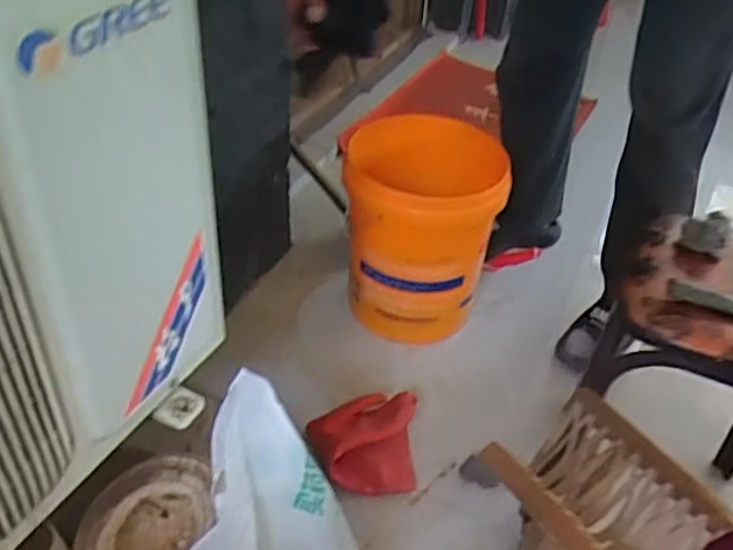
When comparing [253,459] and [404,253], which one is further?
[404,253]

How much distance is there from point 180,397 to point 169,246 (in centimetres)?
18.0

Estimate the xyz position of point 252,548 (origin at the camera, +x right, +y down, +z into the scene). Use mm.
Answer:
(-124, 299, 791)

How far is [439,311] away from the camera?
147.2 cm

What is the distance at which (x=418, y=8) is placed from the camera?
2747 mm

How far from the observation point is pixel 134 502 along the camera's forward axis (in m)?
0.926

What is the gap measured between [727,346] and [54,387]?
72.8cm

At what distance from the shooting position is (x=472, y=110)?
8.355 ft

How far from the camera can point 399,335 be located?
4.866ft

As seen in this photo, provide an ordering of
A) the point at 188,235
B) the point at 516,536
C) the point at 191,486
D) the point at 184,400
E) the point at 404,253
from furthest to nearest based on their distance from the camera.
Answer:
the point at 404,253 > the point at 516,536 > the point at 191,486 > the point at 184,400 > the point at 188,235

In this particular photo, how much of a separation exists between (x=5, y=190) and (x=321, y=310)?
99.0cm

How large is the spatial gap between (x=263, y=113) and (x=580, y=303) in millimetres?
780

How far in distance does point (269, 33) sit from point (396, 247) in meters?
0.439

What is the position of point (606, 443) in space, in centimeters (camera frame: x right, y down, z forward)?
(30.0, 21.1, 88.6)

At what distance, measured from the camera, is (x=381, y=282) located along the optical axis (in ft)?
4.610

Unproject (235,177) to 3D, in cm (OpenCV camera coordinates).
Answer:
(-26.7, -20.0, 148.8)

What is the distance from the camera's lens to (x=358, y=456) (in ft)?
3.950

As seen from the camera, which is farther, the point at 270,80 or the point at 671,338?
the point at 270,80

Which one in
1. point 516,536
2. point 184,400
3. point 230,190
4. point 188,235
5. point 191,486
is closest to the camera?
point 188,235

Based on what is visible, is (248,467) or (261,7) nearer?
(248,467)

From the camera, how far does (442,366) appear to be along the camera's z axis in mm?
1463

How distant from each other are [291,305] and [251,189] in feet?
0.909

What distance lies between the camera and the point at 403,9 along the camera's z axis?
2.701 m
